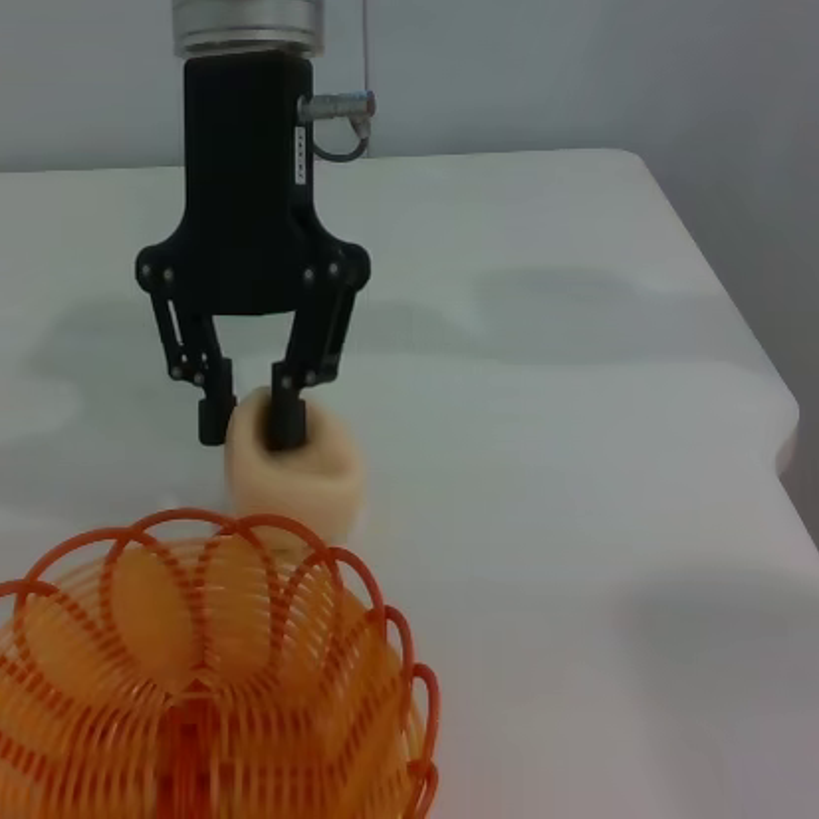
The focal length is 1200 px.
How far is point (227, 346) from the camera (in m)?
0.62
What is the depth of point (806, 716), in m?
0.36
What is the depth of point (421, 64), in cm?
83.8
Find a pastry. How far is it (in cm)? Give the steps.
Location: (298, 470)
Endpoints: (227, 443), (363, 485)
Apparent size = sqrt((363 - 227)^2 + (485 - 443)^2) = 142 px
Real size: about 5.1 cm
Distance from the camera = focal length * real size / apparent size = 1200 * 5.1 / 142 = 43.1 cm
